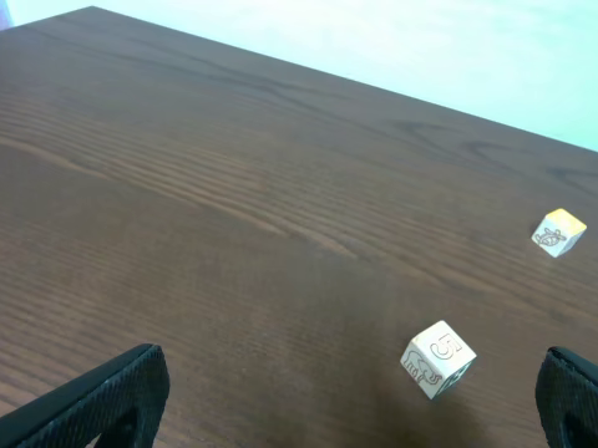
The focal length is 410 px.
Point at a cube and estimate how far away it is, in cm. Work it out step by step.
Location: (439, 356)
Edge pixels: (413, 378), (458, 339)
Apparent size = sqrt((458 - 413)^2 + (378 - 339)^2) = 60 px
Physical size ≈ 3.7 cm
Depth = focal length * physical size / apparent size = 410 * 3.7 / 60 = 25.3 cm
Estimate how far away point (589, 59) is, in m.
0.54
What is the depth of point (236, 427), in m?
0.22
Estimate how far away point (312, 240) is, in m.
0.33
